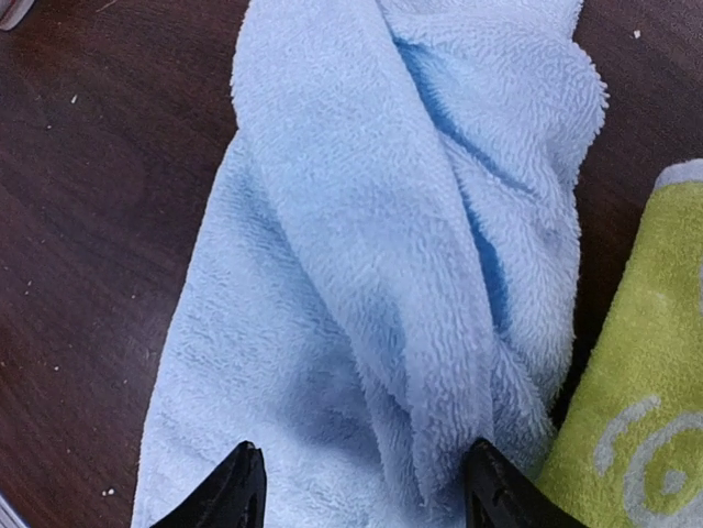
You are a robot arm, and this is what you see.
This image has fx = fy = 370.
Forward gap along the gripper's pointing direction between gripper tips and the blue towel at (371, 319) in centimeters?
Roughly 1.0 centimeters
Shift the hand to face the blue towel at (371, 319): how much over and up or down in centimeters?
Right 0.2 centimeters; up 4.1 centimeters
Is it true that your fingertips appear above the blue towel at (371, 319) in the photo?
No
